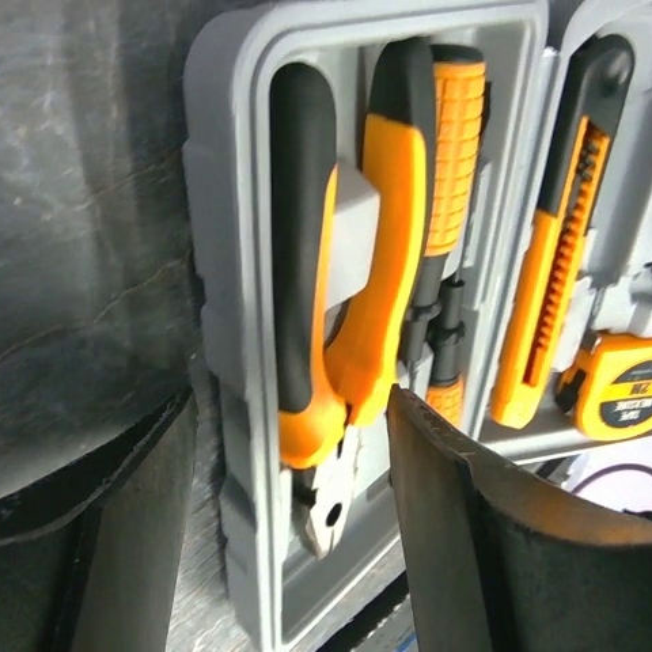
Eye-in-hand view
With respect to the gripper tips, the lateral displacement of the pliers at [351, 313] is 0.017m to the right.
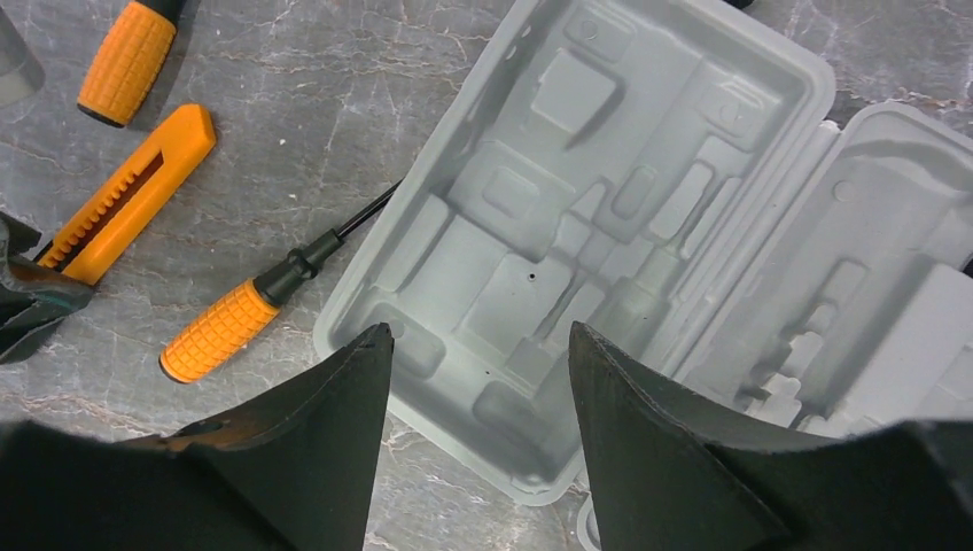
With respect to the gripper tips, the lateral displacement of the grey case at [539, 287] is 0.023m to the right.
